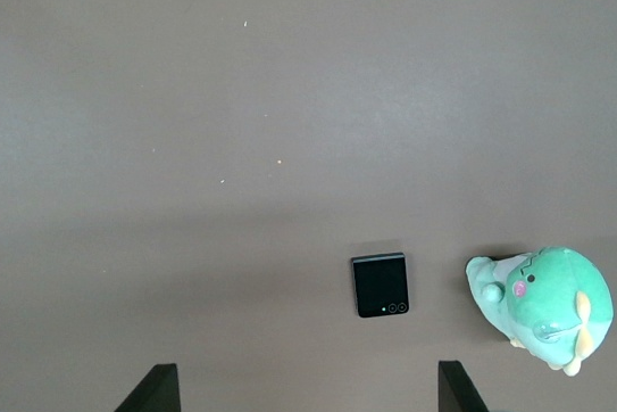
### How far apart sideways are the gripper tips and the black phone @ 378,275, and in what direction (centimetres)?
7.0 centimetres right

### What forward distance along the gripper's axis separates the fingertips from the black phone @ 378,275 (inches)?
~16.7 inches

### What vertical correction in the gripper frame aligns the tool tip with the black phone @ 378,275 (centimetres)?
7.9 centimetres down

